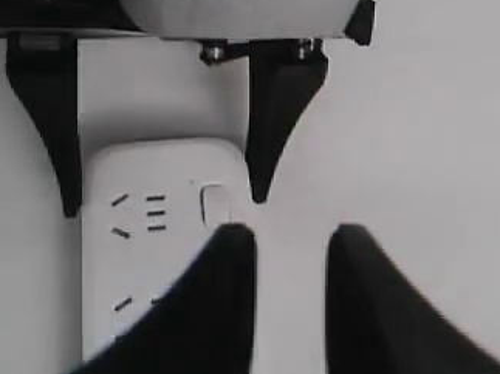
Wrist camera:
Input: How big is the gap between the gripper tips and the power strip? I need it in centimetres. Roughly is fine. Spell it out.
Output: twenty-one centimetres
